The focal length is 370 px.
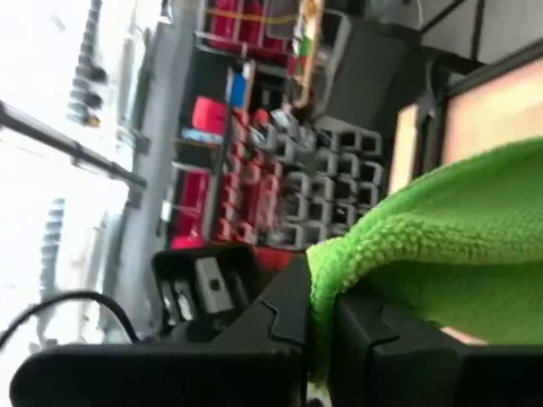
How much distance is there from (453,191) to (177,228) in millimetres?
4319

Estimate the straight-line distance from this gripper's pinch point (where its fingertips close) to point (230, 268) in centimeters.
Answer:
8.7

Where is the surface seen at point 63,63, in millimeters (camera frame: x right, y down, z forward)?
(-2032, -1367, 3575)

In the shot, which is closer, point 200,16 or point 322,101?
point 322,101

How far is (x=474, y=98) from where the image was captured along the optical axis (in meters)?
0.626

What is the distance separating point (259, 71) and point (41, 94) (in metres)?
2.486

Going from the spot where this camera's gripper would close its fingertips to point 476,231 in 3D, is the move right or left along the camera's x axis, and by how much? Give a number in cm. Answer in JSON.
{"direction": "right", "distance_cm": 4.1}

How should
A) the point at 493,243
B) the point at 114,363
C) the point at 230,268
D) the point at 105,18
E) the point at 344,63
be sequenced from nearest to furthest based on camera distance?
1. the point at 114,363
2. the point at 493,243
3. the point at 230,268
4. the point at 344,63
5. the point at 105,18

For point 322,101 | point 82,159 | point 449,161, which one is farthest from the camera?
point 82,159

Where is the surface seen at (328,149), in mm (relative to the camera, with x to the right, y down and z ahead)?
(371, -348, 2388)

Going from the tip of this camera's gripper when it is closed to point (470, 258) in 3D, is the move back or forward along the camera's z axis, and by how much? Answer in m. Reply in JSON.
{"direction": "back", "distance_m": 0.019}

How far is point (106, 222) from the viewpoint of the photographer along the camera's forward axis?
4.259m

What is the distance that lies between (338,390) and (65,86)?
424.4 cm

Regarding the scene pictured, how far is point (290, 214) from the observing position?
2330 millimetres

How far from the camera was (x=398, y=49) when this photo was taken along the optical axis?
189.1 centimetres

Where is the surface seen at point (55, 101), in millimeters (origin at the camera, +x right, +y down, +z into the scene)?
(-2064, -980, 3499)

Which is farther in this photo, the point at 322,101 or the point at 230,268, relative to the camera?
the point at 322,101

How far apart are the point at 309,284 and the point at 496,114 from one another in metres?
0.617

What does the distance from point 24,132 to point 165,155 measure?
2401 mm

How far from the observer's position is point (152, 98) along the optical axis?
453.1cm

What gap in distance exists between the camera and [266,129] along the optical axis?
7.648 feet

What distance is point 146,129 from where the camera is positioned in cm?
448.4

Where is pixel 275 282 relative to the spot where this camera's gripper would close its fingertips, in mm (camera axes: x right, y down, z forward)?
(-10, -1, -25)

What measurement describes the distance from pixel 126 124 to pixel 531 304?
4.689 metres

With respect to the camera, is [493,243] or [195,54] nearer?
[493,243]

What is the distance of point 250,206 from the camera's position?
238.2 cm

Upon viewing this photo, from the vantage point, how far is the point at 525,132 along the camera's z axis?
20.13 inches
